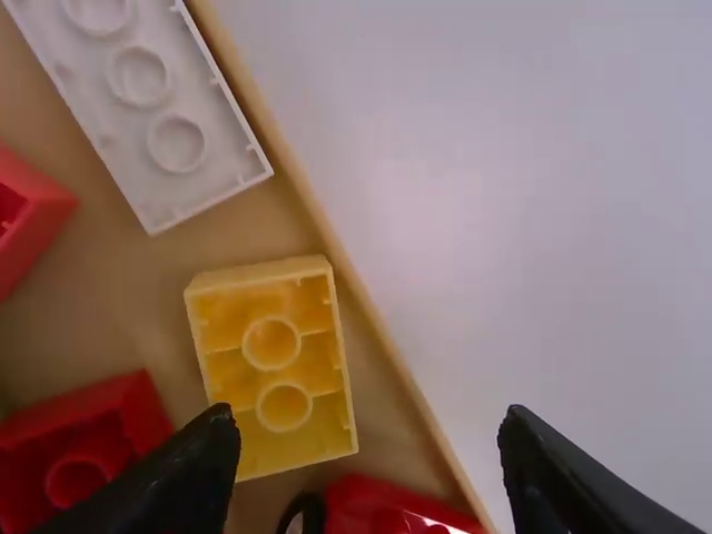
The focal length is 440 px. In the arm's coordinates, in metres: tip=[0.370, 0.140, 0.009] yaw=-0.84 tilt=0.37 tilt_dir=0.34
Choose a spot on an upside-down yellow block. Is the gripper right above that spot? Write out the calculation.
Upside-down yellow block: pixel (275, 362)
Spot straight below the gripper: (358, 399)
Offset right in the image: about -0.020 m
Offset up in the image: about 0.012 m
Image right, in the arm's axes = (cos(yaw), sin(yaw)) = (cos(-0.84), sin(-0.84)) = (0.667, -0.745)
Image up, in the arm's axes = (-sin(yaw), cos(yaw)) = (0.745, 0.667)
Move = offset right * image right + offset up * image up = -0.020 * (0.667, -0.745) + 0.012 * (0.745, 0.667) = (-0.004, 0.023) m
Target = tip + move = (0.370, 0.140) + (-0.004, 0.023) = (0.366, 0.163) m
Length of the move = sqrt((-0.004)^2 + 0.023^2) = 0.023 m
Lined up (within 0.02 m)? 0.023 >= 0.02, so no
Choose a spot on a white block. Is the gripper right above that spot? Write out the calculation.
White block: pixel (144, 112)
Spot straight below the gripper: (358, 399)
Offset right in the image: about -0.048 m
Offset up in the image: about 0.070 m
Image right, in the arm's axes = (cos(yaw), sin(yaw)) = (cos(-0.84), sin(-0.84)) = (0.667, -0.745)
Image up, in the arm's axes = (-sin(yaw), cos(yaw)) = (0.745, 0.667)
Move = offset right * image right + offset up * image up = -0.048 * (0.667, -0.745) + 0.070 * (0.745, 0.667) = (0.020, 0.082) m
Target = tip + move = (0.370, 0.140) + (0.020, 0.082) = (0.390, 0.222) m
Length of the move = sqrt(0.020^2 + 0.082^2) = 0.084 m
Lined up (within 0.02 m)? 0.084 >= 0.02, so no
